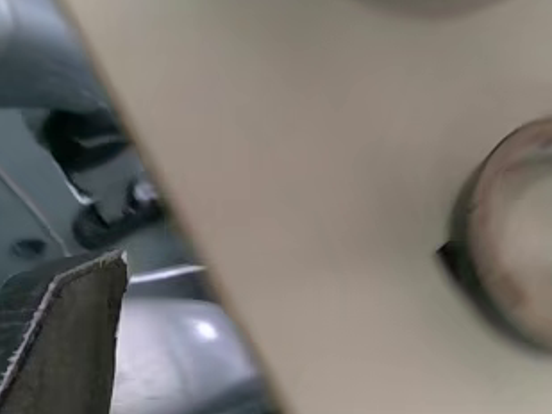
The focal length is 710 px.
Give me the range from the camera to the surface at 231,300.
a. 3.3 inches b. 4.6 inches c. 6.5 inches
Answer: c. 6.5 inches
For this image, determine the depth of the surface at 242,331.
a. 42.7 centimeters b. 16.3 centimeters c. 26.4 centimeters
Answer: b. 16.3 centimeters
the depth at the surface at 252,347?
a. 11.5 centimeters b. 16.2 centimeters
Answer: b. 16.2 centimeters
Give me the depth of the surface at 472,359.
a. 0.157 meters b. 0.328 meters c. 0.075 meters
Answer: a. 0.157 meters
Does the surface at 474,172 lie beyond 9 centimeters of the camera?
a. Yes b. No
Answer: a. Yes
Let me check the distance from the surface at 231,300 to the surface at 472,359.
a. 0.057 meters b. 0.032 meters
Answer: a. 0.057 meters
